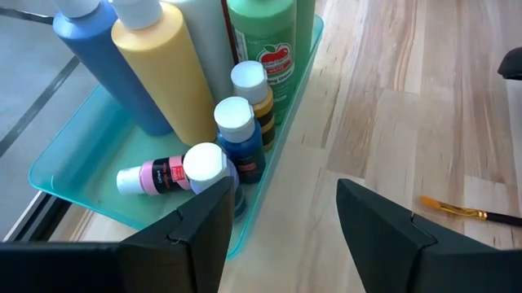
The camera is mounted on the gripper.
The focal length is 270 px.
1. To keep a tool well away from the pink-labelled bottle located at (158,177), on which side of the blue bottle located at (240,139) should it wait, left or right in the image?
right
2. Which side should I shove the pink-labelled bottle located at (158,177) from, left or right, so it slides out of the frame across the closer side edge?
right
